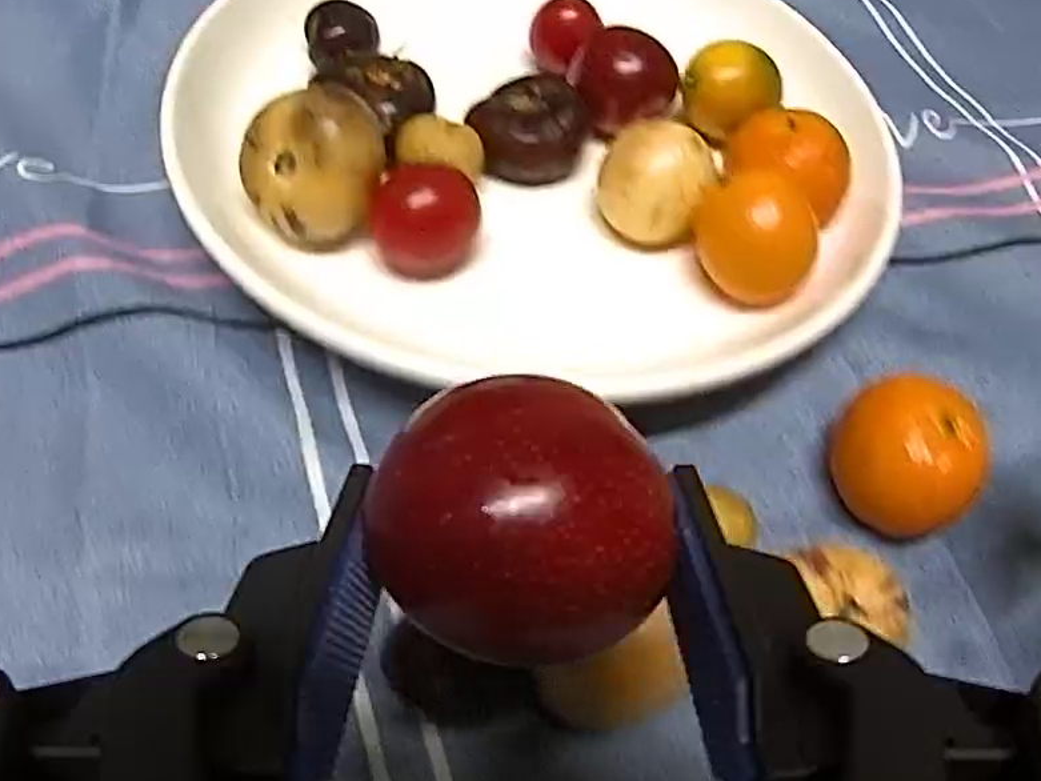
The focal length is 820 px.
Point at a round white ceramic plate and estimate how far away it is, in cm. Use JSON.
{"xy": [864, 231], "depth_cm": 24.9}
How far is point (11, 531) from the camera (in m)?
0.178
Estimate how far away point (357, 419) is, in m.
0.215
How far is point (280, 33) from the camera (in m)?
0.297
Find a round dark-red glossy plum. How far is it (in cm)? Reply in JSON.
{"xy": [520, 517], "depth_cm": 9.2}
